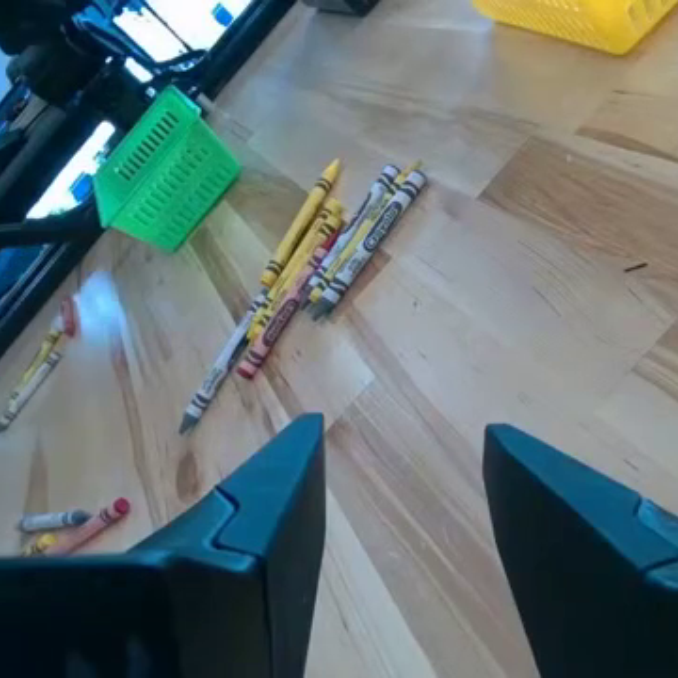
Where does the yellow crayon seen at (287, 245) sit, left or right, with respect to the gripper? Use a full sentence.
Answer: The yellow crayon seen at (287, 245) lies to the gripper's left.
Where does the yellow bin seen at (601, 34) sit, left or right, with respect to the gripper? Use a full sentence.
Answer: The yellow bin lies to the gripper's right.
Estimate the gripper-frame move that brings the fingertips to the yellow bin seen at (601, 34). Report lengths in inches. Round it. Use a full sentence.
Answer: The fingertips will meet the yellow bin seen at (601, 34) after a gripper-frame move of 4in right, 3in up and 7in forward.
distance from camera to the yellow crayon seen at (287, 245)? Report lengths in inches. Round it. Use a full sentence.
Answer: In this image, the depth of the yellow crayon seen at (287, 245) is roughly 14in.
